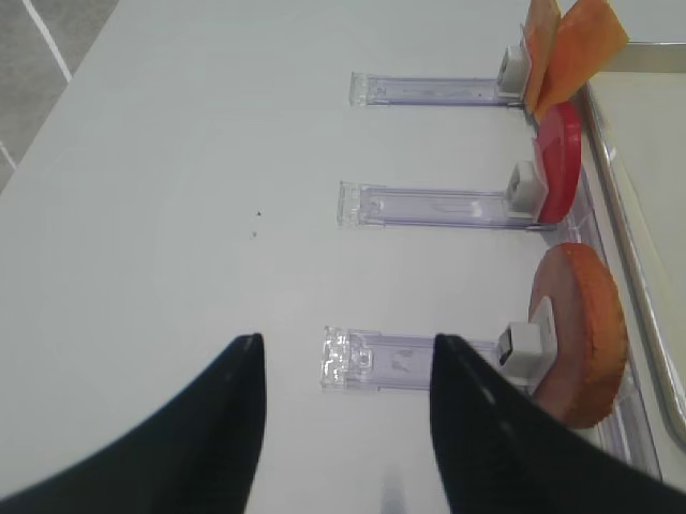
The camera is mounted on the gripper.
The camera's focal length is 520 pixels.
Work out how much farther the spot at pixel <291, 242> lies from the camera than the spot at pixel <449, 402> does. No need to be exact. Reply in plain English.
It's 29 cm farther away.
How far does the camera sit from the spot at pixel <64, 26>? No need to be exact. Reply in plain English.
About 58 cm.
So how far away from us is the spot at pixel <555, 232> in this picture? No need to be exact. Reply in plain English.
It's about 39 cm away.
Is the distance from the camera to the spot at pixel <617, 169> greater than the distance to the spot at pixel <45, 442>?
Yes
